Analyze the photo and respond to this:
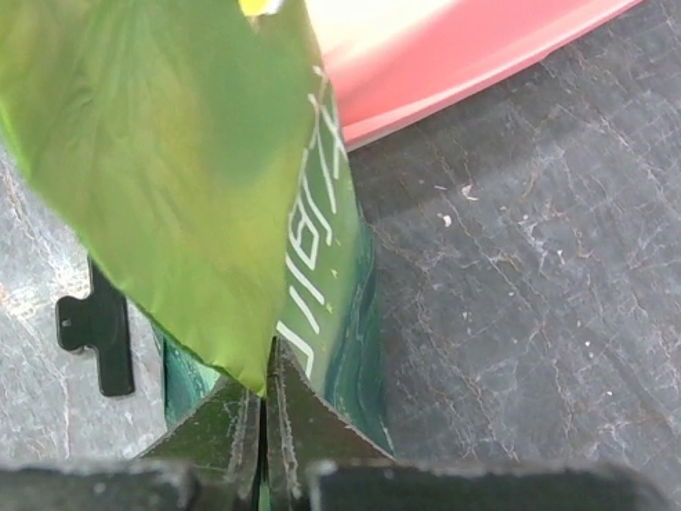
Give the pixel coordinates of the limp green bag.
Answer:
[145, 129]

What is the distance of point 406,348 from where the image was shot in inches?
15.39

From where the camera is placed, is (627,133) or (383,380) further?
(627,133)

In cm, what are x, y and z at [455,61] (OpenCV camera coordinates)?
(6.0, -10.3, 33.1)

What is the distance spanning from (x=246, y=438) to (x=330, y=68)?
25.8 centimetres

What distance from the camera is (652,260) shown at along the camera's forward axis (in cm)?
40.9

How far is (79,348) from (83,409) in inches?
1.64

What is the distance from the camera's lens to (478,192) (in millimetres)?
418

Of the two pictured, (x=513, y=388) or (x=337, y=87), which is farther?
(x=513, y=388)

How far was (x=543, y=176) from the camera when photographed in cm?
42.2

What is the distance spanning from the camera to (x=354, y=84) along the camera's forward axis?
31.7 centimetres

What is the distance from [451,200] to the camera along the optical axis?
0.416 meters

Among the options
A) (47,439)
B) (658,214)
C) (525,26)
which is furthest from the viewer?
(658,214)

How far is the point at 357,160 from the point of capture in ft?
1.383

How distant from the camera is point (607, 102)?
0.436 metres

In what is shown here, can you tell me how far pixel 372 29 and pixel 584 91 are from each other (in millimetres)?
200

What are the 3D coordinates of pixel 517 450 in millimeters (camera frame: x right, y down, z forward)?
(109, 122, 377)

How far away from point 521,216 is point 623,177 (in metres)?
0.073
